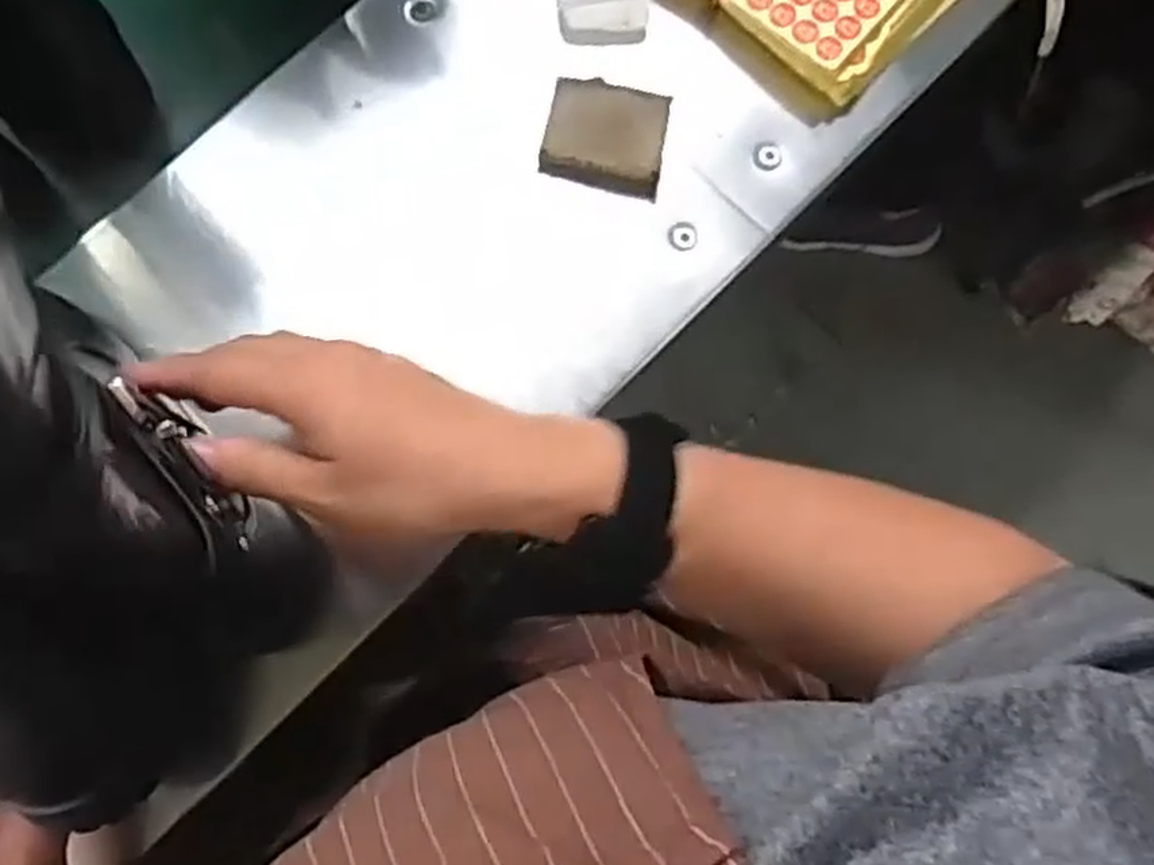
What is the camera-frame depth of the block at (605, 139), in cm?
47.6
